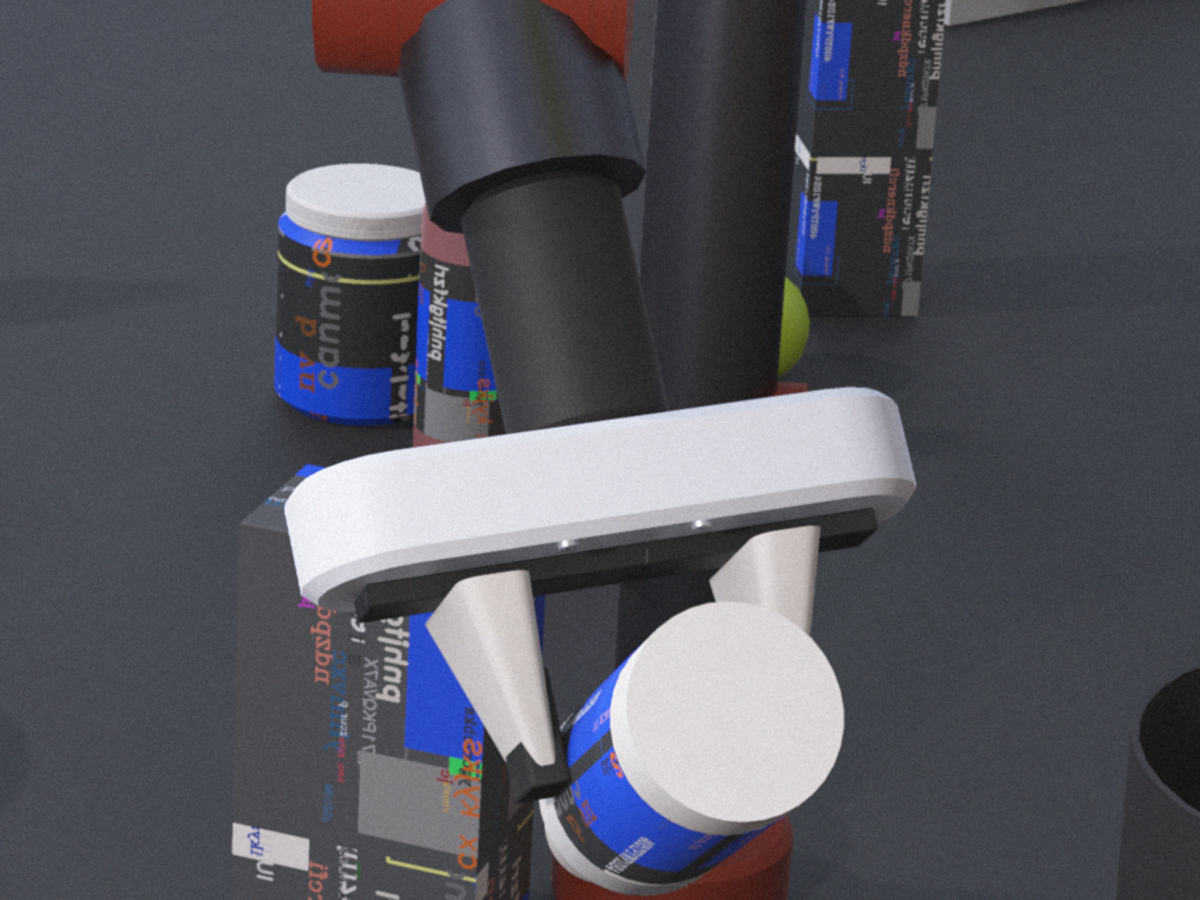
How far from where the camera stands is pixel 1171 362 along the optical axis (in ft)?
7.163

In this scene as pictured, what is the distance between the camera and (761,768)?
0.904m

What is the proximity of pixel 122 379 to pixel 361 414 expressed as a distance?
138mm

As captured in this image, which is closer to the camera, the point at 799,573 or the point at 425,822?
the point at 799,573

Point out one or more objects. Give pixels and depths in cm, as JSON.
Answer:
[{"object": "jar", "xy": [349, 293], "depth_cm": 200.2}]

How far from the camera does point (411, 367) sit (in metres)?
2.027

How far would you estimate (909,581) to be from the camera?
1893 mm

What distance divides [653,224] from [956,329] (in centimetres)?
75.2

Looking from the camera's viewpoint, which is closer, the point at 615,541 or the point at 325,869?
the point at 615,541

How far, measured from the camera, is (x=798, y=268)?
2.217 meters

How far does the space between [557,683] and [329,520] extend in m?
0.828

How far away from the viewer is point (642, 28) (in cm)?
272.3

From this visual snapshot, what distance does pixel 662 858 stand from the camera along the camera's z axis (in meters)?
0.941

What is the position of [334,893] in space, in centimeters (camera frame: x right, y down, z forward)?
(-10.1, 16.9, 152.5)

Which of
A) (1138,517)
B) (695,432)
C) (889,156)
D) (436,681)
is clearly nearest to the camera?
(695,432)

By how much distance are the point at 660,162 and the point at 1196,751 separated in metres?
0.322

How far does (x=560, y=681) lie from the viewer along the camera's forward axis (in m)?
1.772

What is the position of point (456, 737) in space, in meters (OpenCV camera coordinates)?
(-0.053, 0.107, 1.483)
